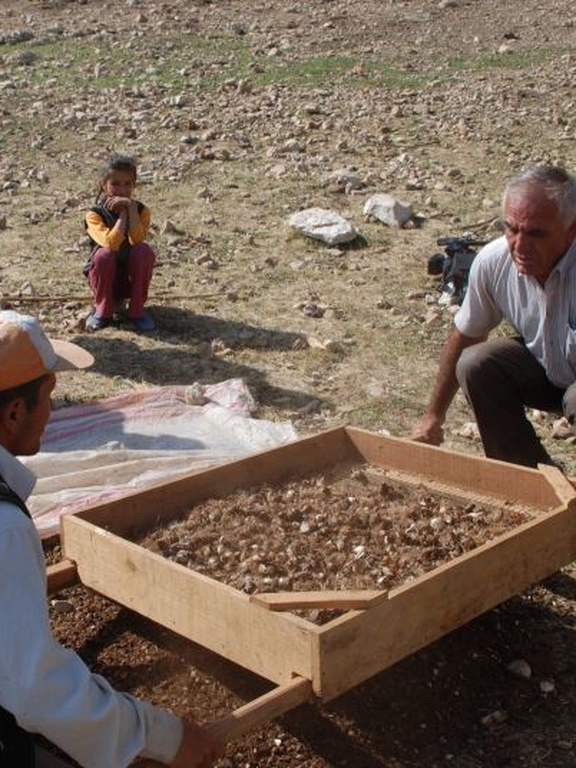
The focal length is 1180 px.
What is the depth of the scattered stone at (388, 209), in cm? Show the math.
Endpoints: (365, 201), (411, 220)
Real size ≈ 34.7 cm
Size in the image = √((411 - 365)² + (220 - 201)²) = 50 px
Depth = focal length × real size / size in the image = 1180 × 34.7 / 50 = 818.9 cm
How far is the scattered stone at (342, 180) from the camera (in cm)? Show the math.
Endpoints: (323, 181), (365, 181)
Real size ≈ 31.6 cm
Size in the image = 365 - 323 = 42 px
Depth = focal length × real size / size in the image = 1180 × 31.6 / 42 = 887.8 cm
